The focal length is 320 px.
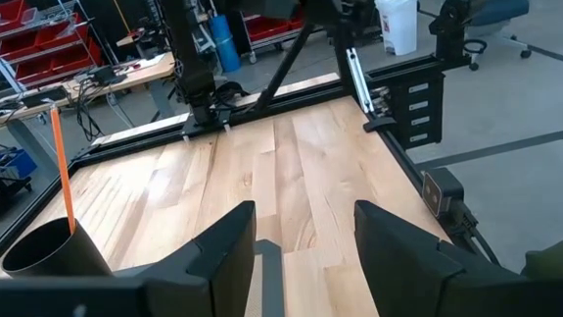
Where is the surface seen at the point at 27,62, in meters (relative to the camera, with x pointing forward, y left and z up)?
(4.577, 3.716, 1.406)

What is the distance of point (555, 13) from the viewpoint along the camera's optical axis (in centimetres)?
331.6

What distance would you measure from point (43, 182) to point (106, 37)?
8.711 ft

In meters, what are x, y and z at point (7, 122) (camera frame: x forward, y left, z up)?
(2.053, 1.807, 0.239)

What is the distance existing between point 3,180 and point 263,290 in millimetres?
3547

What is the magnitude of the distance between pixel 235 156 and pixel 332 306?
0.398 m

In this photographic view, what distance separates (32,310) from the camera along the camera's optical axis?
0.116 ft

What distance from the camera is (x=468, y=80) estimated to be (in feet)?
8.421

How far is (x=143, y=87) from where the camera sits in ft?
14.021

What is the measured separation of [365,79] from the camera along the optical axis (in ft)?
2.466

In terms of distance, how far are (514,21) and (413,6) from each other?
3.965 feet

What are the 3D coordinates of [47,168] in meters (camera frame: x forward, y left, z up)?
(2.844, 2.136, -0.089)

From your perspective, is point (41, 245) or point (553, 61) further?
point (553, 61)

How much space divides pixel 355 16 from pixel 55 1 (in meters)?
5.582

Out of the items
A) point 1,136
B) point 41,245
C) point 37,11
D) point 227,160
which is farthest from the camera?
point 37,11

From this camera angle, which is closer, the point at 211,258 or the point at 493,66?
the point at 211,258

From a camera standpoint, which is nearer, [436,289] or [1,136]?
[436,289]

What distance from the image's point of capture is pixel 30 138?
263.9cm

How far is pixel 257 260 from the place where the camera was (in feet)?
1.360

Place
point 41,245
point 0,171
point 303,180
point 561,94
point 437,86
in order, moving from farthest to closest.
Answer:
point 0,171 → point 561,94 → point 437,86 → point 303,180 → point 41,245

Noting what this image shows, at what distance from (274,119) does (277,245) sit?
402mm

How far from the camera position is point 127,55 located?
4.674 m

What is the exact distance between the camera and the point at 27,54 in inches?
174.98
